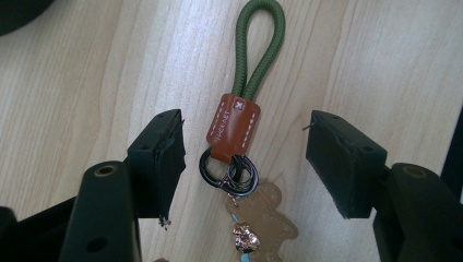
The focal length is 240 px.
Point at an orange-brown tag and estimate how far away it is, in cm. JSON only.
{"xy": [230, 132], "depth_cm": 14.0}
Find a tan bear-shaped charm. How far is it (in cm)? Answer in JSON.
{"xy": [274, 227], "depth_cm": 15.2}
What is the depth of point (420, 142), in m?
0.153
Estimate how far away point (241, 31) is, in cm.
14.8
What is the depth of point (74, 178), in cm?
15.4
